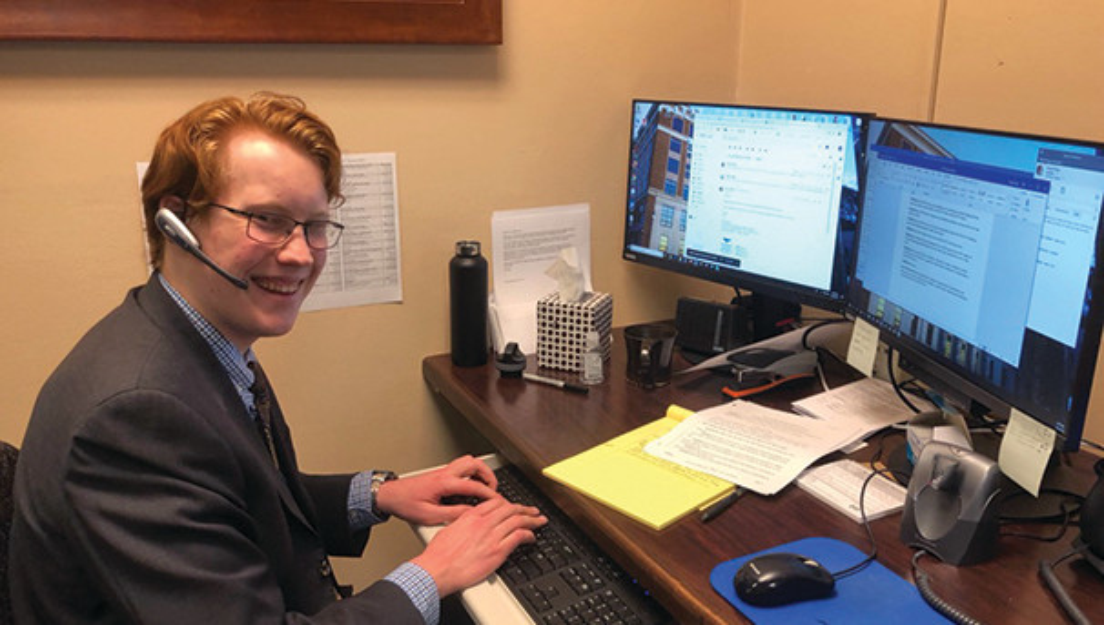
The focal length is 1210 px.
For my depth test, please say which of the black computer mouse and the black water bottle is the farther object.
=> The black water bottle
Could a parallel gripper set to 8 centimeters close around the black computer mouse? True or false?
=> True
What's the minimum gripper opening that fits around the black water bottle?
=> 6 centimeters
